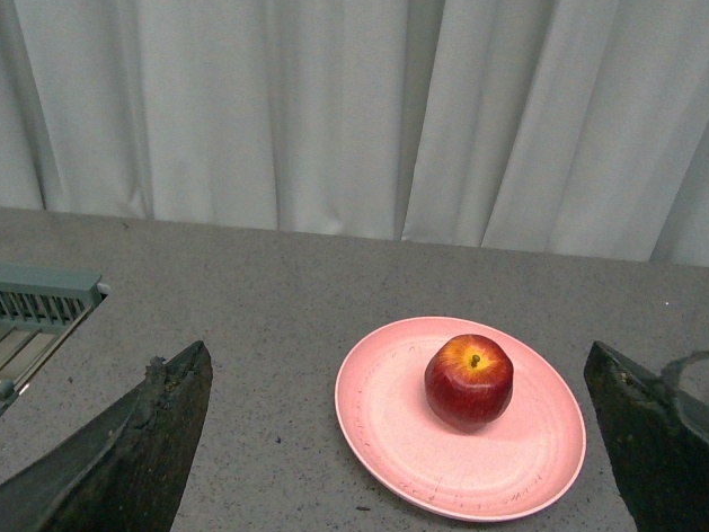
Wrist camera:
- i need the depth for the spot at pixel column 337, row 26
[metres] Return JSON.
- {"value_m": 0.578}
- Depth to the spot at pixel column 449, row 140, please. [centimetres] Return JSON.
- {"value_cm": 63.3}
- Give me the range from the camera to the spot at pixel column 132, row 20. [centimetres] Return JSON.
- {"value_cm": 59.9}
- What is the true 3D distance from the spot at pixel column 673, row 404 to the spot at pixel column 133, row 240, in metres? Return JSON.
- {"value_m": 0.730}
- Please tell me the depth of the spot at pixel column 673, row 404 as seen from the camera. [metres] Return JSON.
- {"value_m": 0.077}
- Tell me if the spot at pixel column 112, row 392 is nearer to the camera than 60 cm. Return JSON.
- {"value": true}
